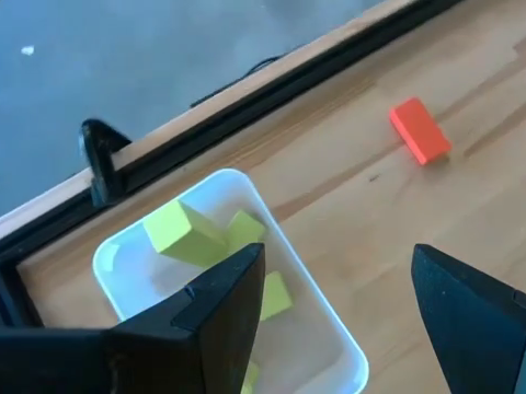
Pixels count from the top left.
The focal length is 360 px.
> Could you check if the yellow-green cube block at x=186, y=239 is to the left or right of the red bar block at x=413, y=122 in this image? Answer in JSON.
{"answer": "left"}
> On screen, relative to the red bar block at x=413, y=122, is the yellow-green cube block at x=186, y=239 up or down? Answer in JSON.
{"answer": "down"}
